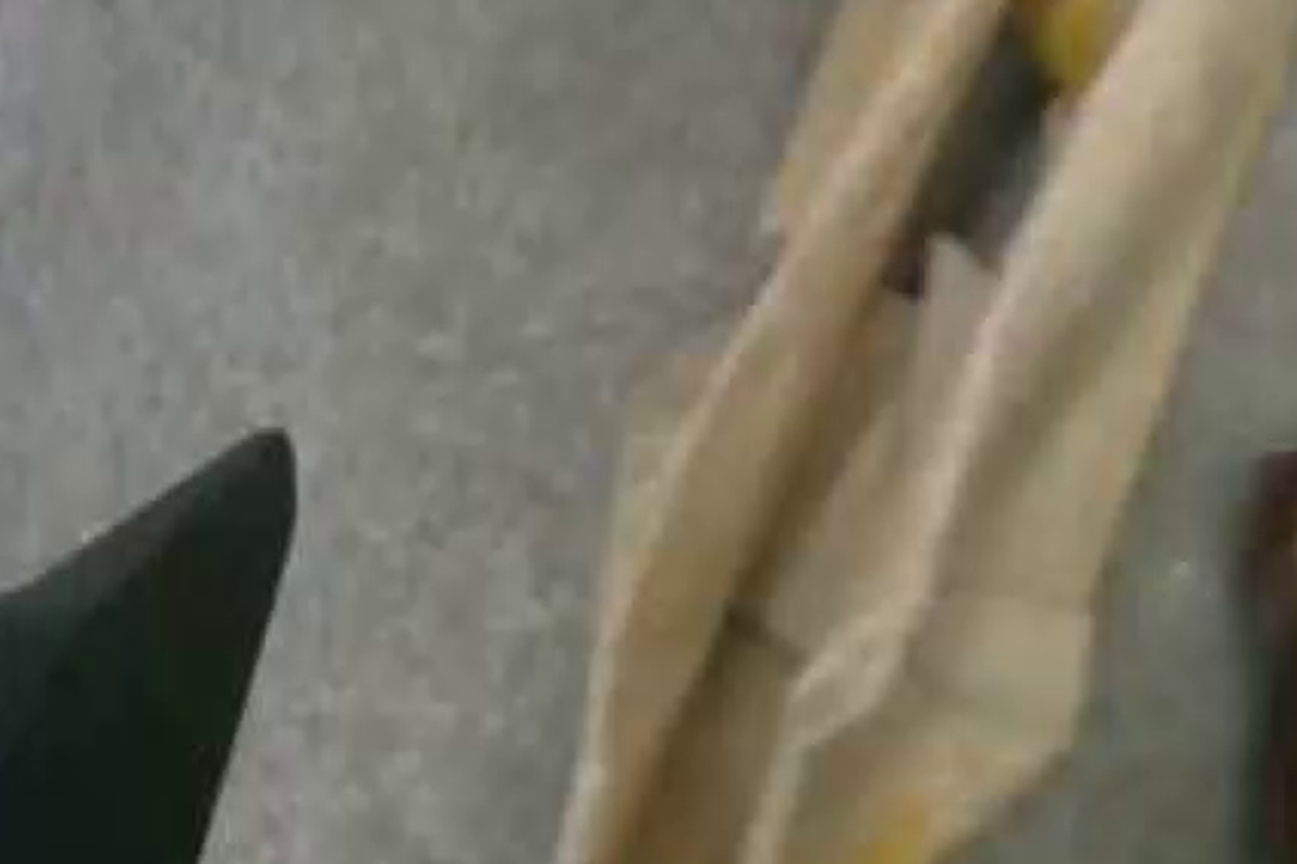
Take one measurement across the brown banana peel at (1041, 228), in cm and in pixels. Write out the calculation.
True size ≈ 6.9 cm
Edges: (788, 143), (1205, 283)
Apparent size = sqrt((1205 - 788)^2 + (283 - 143)^2) = 440 px
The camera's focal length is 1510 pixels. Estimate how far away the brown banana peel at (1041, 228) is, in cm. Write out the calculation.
Distance = focal length * true size / apparent size = 1510 * 6.9 / 440 = 23.7 cm
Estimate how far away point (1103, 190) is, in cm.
22.1
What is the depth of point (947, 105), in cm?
22.3
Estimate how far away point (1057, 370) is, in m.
0.225
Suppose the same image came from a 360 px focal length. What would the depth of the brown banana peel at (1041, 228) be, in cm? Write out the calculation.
Distance = focal length * true size / apparent size = 360 * 6.9 / 440 = 5.6 cm
